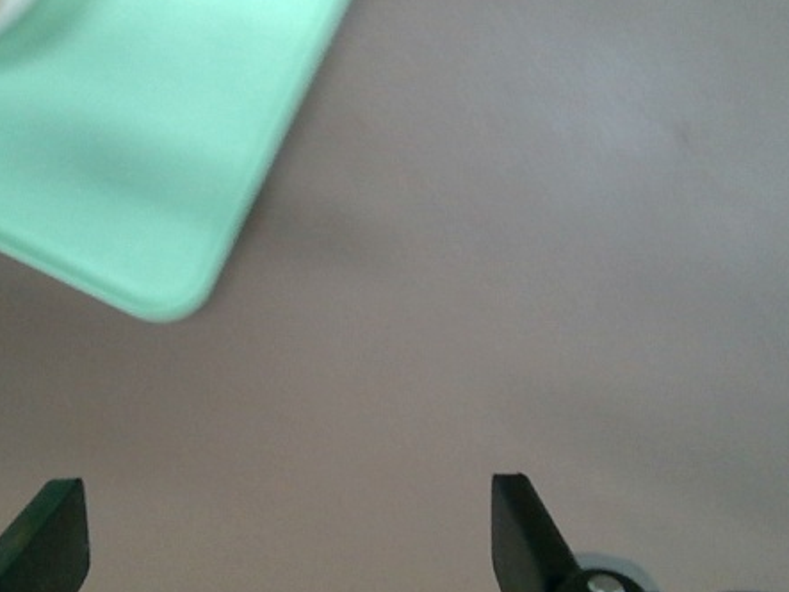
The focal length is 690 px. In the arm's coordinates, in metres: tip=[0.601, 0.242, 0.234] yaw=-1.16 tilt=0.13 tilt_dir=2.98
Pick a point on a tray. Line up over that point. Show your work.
Tray: pixel (152, 109)
Where the gripper would land: (340, 251)
Error right in the image ≈ -0.101 m
Error up in the image ≈ 0.080 m
Image right, in the arm's axes = (cos(yaw), sin(yaw)) = (cos(-1.16), sin(-1.16)) = (0.399, -0.917)
Image up, in the arm's axes = (-sin(yaw), cos(yaw)) = (0.917, 0.399)
Move = error right × image right + error up × image up = -0.101 × (0.399, -0.917) + 0.080 × (0.917, 0.399) = (0.033, 0.125) m
Target = tip + move = (0.601, 0.242) + (0.033, 0.125) = (0.634, 0.367) m
Length of the move = √(0.033² + 0.125²) = 0.129 m
Lined up before moving (within 0.02 m)? 0.129 ≥ 0.02, so no
